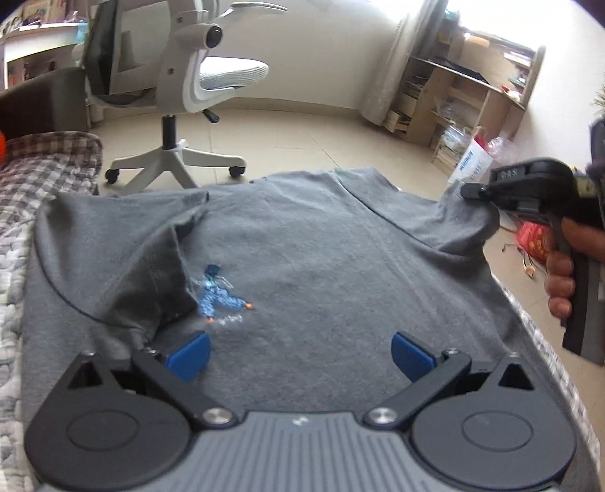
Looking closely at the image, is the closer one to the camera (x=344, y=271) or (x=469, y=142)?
(x=344, y=271)

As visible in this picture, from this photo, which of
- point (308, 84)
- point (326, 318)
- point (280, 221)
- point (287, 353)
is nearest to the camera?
point (287, 353)

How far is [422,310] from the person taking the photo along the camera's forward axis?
0.203 meters

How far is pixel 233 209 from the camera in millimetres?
248

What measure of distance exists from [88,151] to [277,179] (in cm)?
39.2

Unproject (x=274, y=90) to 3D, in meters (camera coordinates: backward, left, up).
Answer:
(-1.815, 0.188, 1.313)

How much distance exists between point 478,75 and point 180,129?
6.683 feet

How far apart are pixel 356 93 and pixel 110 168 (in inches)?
75.45

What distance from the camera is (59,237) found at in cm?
17.4

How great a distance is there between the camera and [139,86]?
471 mm

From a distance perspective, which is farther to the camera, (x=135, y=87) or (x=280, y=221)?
(x=135, y=87)

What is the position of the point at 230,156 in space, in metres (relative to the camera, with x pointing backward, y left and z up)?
(-1.004, 0.267, 0.420)

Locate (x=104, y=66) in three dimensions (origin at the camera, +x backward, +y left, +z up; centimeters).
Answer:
(-42.7, 47.3, 48.6)

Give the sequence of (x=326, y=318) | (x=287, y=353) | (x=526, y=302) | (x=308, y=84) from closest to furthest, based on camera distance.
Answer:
(x=287, y=353), (x=326, y=318), (x=526, y=302), (x=308, y=84)

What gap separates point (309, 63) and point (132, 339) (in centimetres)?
221.6

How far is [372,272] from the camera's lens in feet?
0.722

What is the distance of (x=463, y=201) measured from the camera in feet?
0.888

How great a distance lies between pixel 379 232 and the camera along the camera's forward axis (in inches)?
10.43

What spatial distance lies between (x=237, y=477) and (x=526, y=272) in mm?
1550

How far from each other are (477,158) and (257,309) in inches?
67.43

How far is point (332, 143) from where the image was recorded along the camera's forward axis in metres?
1.601

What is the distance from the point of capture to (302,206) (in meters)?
0.272
